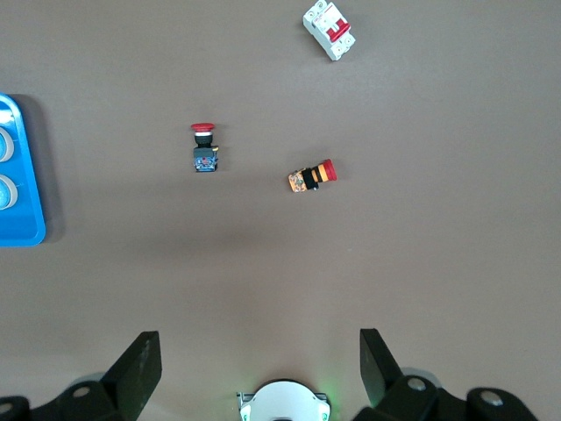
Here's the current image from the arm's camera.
(1) I need to know whether the white circuit breaker is less than 110 centimeters from the hand's fingertips. Format: JSON
Solution: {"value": true}
